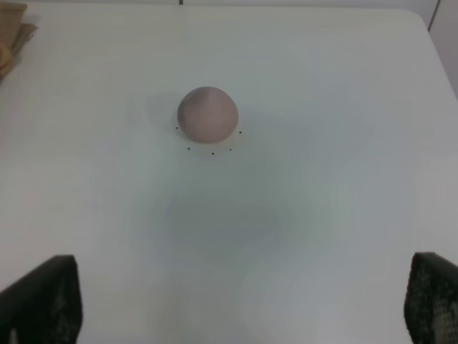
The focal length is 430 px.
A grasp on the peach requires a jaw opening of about 6.9 cm.
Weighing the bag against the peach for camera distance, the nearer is the peach.
